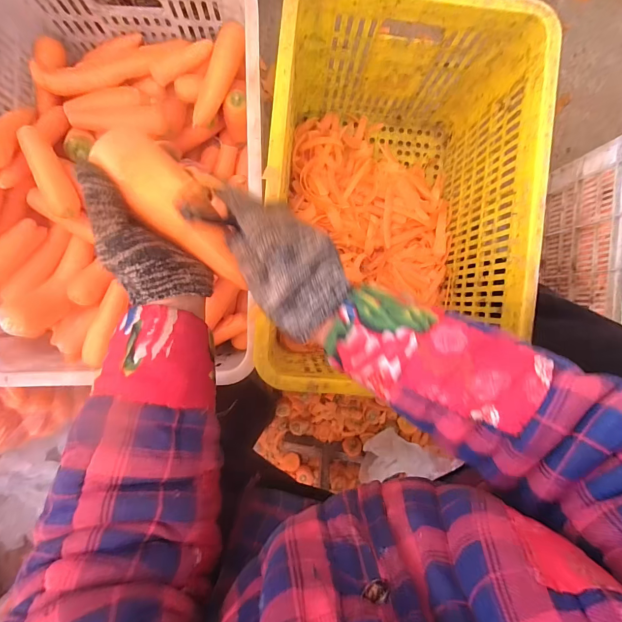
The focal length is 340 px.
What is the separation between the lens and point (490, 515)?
0.19 meters

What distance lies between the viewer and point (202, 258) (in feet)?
0.93

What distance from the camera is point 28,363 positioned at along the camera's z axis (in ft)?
1.51

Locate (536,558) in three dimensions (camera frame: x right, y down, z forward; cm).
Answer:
(10.3, 11.3, 15.7)

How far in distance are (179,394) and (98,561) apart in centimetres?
10.4

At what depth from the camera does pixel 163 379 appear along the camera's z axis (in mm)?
244

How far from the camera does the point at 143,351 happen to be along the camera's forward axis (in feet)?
0.80

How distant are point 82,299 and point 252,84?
0.35 m

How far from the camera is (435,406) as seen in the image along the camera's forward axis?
0.24 m

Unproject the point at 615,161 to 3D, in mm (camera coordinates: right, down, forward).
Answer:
(464, -229, 518)

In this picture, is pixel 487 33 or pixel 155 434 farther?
pixel 487 33

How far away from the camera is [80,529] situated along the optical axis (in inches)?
8.40

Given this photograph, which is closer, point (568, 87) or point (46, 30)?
point (46, 30)

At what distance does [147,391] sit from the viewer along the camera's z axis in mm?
238

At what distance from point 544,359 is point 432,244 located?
0.49 metres

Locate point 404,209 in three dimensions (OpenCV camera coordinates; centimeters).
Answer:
(17.8, -19.5, 64.9)

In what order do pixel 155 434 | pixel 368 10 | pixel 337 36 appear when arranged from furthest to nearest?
pixel 337 36, pixel 368 10, pixel 155 434

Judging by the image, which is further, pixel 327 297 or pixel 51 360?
pixel 51 360

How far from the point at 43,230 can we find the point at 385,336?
46.2 cm

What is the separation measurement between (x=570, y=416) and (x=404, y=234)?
496 mm

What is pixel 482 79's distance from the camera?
22.28 inches

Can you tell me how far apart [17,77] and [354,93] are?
1.734ft

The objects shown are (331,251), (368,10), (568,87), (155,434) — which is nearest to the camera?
(155,434)
